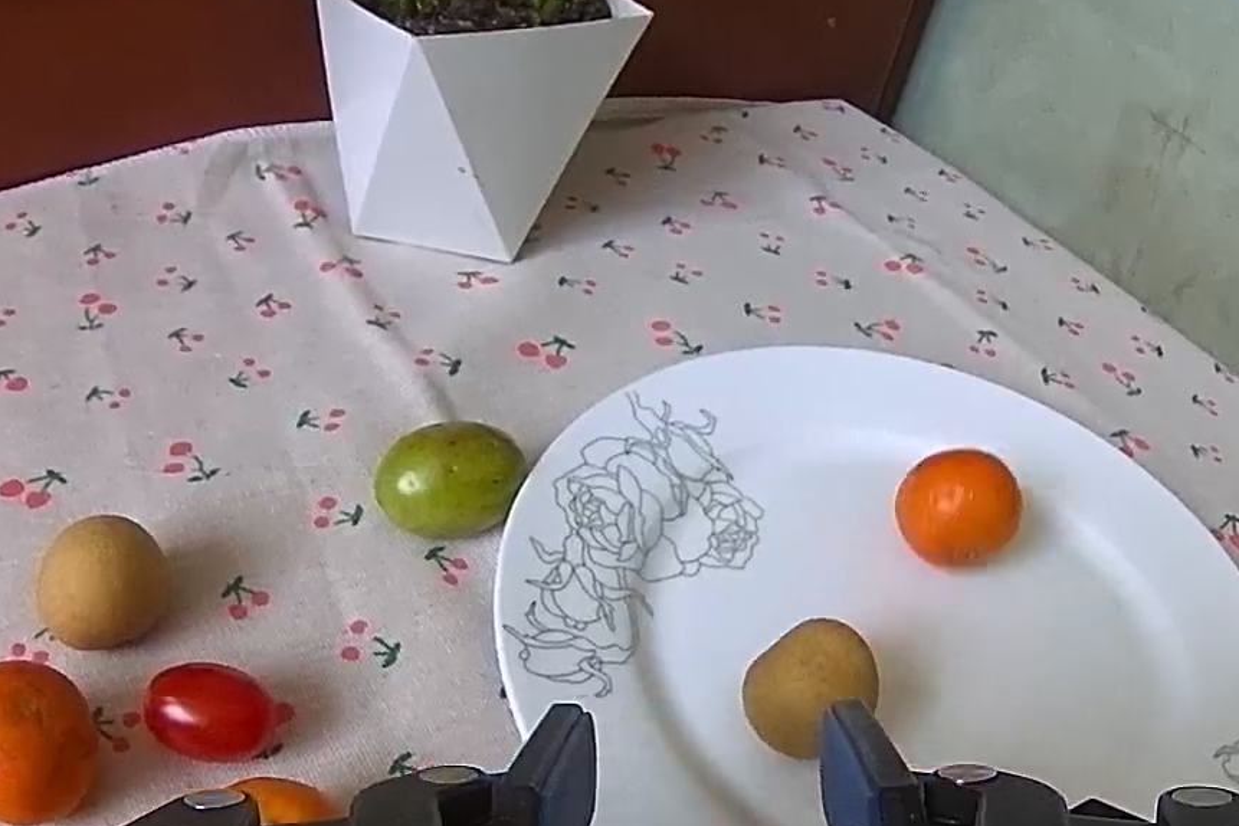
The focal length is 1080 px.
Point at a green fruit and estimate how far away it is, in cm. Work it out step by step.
Location: (451, 479)
Edges: (374, 480), (521, 480)
Span in pixels = 521 - 374 = 147 px
Actual span ~ 3.4 cm
Depth = focal length * actual span / span in pixels = 1080 * 3.4 / 147 = 25.0 cm
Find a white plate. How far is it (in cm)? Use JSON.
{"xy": [714, 505], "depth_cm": 27.3}
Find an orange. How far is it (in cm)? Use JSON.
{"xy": [19, 733], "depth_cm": 15.8}
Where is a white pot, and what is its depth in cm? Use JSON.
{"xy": [459, 135], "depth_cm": 30.1}
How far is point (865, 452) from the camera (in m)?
0.301
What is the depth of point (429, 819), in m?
0.093
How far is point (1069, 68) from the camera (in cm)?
46.4
